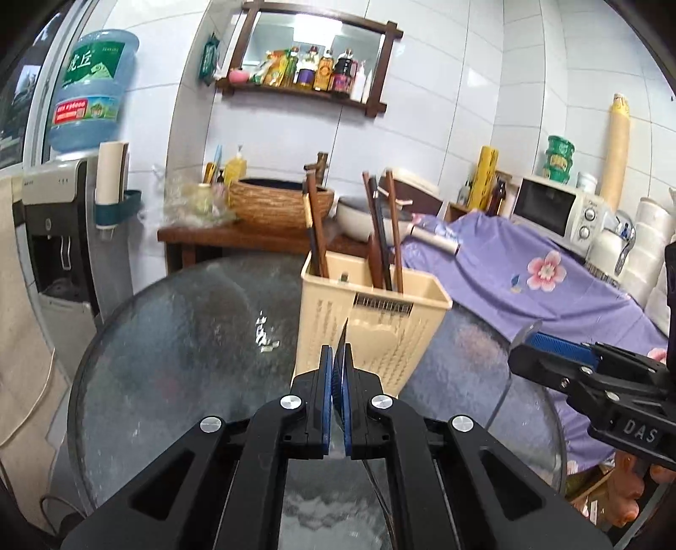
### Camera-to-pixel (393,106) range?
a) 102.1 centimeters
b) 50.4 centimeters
a) 102.1 centimeters

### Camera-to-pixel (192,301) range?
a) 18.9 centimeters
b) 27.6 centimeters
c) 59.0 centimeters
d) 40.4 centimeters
d) 40.4 centimeters

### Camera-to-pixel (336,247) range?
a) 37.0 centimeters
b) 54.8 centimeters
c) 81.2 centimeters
c) 81.2 centimeters

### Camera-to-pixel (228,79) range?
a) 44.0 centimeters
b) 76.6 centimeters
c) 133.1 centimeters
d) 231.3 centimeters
b) 76.6 centimeters

